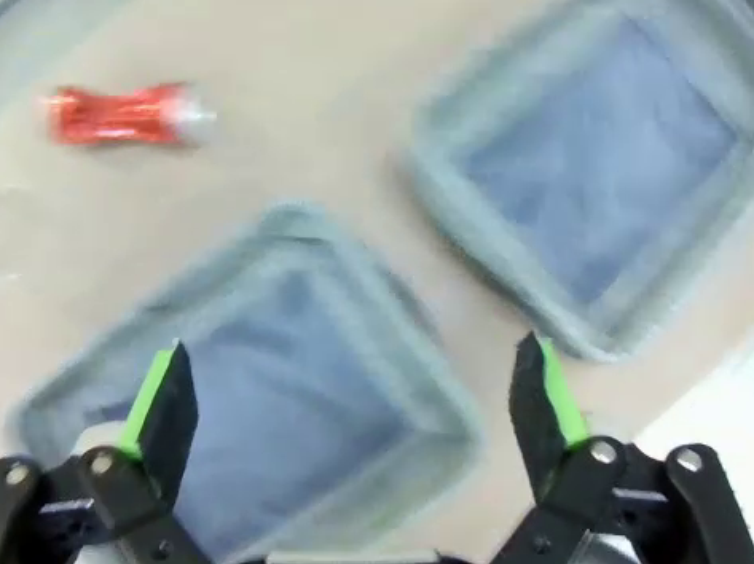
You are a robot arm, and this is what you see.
Q1. How wide is the crushed red can at (164, 113), so I know how far to open the claw? Use centimetres.
A1. 3.9 cm

Q2. Tell me the distance from the viewpoint to the crushed red can at (164, 113). Use centimetres.
A2. 43.9 cm

